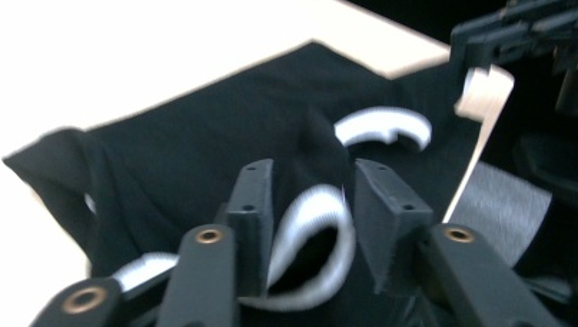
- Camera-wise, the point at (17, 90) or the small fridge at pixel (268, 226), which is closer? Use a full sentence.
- There isn't a small fridge in this view.
- Looking at this photo, what's the depth of the brass-ringed screw at pixel (209, 236)? Use a full sentence.
- The camera is separated from the brass-ringed screw at pixel (209, 236) by 7.1 cm.
- nearer the camera? the point at (120, 99) or the point at (309, 232)
Use a full sentence.
- Looking at the point at (120, 99) and the point at (309, 232), what sits nearer the lens is the point at (309, 232).
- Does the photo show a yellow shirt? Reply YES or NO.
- NO
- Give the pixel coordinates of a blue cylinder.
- I can't spot any blue cylinder.
